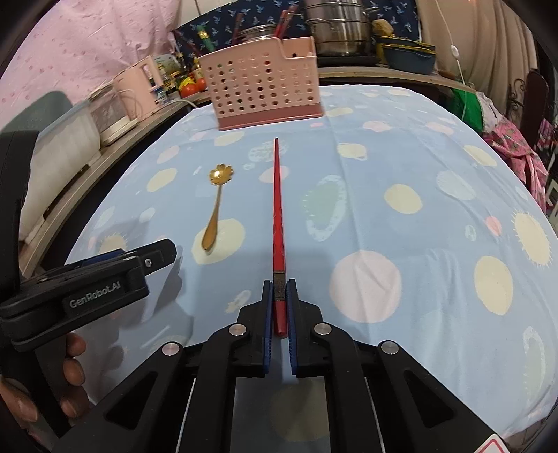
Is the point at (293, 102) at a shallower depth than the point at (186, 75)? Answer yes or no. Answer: Yes.
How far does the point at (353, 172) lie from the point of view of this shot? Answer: Around 19.1 cm.
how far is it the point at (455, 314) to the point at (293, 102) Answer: 34.2 cm
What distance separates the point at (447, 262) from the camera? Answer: It's roughly 11.5 cm from the lens.
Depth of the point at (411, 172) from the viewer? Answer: About 17.8 cm from the camera.
